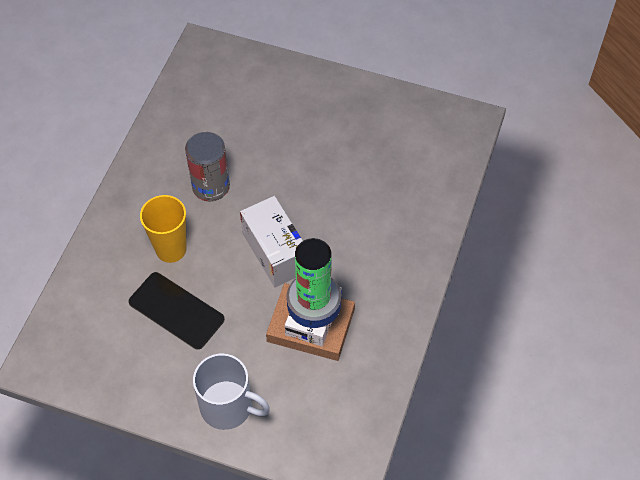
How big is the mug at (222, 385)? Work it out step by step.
Physical size ≈ 11.8 cm
Opposite edges: (208, 357), (241, 423)
Apparent size = √((241 − 208)² + (423 − 357)²) = 74 px
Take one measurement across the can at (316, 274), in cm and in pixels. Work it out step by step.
Physical size ≈ 5.0 cm
Opposite edges: (296, 274), (330, 274)
Apparent size = 330 − 296 = 34 px
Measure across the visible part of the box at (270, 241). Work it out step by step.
Physical size ≈ 7.9 cm
Opposite edges: (254, 252), (294, 228)
Apparent size = √((294 − 254)² + (252 − 228)²) = 47 px
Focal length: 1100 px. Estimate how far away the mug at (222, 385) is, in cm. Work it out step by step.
Depth = focal length × physical size / apparent size = 1100 × 11.8 / 74 = 175.4 cm
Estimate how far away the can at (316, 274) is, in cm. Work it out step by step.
Depth = focal length × physical size / apparent size = 1100 × 5.0 / 34 = 161.8 cm
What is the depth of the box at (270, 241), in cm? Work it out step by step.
Depth = focal length × physical size / apparent size = 1100 × 7.9 / 47 = 184.9 cm
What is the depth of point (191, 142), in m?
1.831
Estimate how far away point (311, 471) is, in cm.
166.7
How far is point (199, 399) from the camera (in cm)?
163.6
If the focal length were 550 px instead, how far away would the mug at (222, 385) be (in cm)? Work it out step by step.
Depth = focal length × physical size / apparent size = 550 × 11.8 / 74 = 87.7 cm
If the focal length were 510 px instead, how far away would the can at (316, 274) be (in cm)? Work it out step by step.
Depth = focal length × physical size / apparent size = 510 × 5.0 / 34 = 75.0 cm
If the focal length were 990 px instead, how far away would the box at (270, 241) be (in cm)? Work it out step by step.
Depth = focal length × physical size / apparent size = 990 × 7.9 / 47 = 166.4 cm
